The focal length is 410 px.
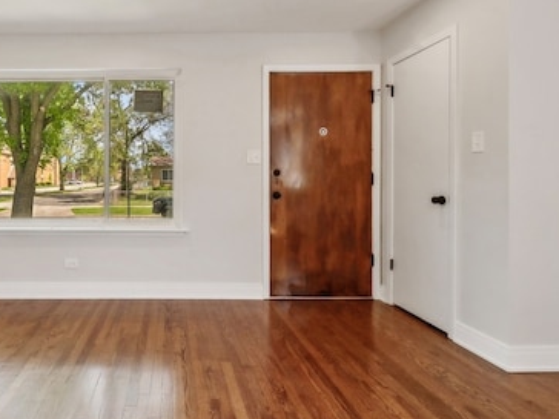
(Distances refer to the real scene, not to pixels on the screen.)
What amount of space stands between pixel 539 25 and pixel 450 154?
90cm

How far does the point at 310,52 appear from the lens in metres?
3.85

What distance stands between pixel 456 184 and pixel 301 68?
1.66 metres

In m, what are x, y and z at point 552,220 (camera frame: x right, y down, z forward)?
(1.53, 0.04, 2.79)

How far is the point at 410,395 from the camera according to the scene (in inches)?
94.2

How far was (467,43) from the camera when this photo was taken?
2.94 m

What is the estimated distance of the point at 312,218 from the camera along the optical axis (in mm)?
3978

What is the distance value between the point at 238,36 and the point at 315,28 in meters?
0.69

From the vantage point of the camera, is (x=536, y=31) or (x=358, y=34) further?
(x=358, y=34)

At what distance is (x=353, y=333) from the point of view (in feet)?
10.6

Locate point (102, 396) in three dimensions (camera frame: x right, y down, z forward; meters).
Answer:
(-0.91, 0.95, 2.05)

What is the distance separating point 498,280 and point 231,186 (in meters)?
2.08

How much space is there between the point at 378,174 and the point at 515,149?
139 cm

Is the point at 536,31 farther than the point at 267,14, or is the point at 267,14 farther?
the point at 267,14

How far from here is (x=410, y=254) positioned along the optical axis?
12.1 feet

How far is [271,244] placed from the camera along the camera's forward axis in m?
3.92

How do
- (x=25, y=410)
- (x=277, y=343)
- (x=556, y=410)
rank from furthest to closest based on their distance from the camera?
1. (x=277, y=343)
2. (x=556, y=410)
3. (x=25, y=410)

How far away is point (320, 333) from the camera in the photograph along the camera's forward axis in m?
3.18

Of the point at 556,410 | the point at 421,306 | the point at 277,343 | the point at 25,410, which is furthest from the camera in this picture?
the point at 421,306

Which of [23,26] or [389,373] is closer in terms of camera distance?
[389,373]

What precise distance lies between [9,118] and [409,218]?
146 inches

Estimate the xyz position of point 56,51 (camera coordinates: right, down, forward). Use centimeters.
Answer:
(-206, -146, 340)

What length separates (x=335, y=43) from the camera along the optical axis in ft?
12.7
